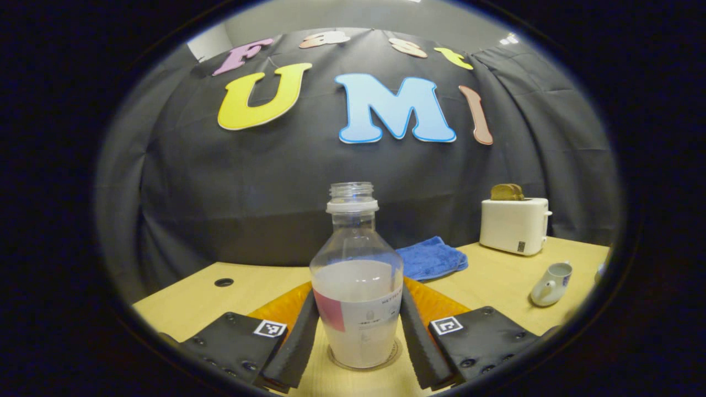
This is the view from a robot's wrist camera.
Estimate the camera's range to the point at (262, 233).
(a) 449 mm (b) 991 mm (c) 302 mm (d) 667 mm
(a)
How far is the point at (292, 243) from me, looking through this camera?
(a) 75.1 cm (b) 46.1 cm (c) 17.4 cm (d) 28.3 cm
(b)
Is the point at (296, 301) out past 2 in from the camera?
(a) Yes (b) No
(a)
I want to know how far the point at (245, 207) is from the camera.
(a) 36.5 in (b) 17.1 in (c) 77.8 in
(b)
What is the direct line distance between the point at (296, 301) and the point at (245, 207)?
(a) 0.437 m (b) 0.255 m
(a)
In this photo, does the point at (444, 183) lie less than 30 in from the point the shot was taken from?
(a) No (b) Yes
(b)
